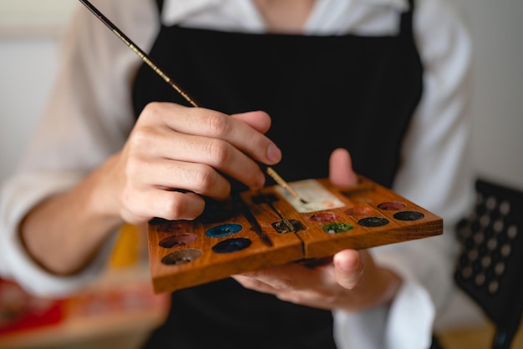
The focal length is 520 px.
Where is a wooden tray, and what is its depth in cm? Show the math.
Pixel: (281, 231)
Edge pixels: (150, 254), (441, 219)
Size in the image = √((441 - 150)² + (254 - 219)²) = 293 px
Actual size ≈ 19.4 cm
Depth = focal length · actual size / size in the image = 520 · 19.4 / 293 = 34.4 cm
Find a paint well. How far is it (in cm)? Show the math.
Pixel: (231, 245)
Edge pixels: (212, 249), (251, 241)
Size in the image = √((251 - 212)² + (249 - 241)²) = 40 px
Actual size ≈ 2.5 cm
Depth = focal length · actual size / size in the image = 520 · 2.5 / 40 = 32.5 cm
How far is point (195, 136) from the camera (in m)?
0.352
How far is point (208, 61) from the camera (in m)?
0.509
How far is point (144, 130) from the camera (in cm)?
36.1
